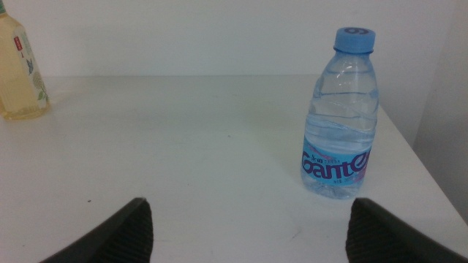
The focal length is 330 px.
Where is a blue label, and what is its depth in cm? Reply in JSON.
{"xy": [337, 169], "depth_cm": 31.5}
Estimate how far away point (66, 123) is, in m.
0.485
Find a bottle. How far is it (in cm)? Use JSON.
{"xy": [341, 116], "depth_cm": 29.3}
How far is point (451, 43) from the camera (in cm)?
58.4
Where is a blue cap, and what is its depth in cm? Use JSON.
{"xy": [355, 39], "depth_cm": 26.3}
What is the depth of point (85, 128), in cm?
46.9
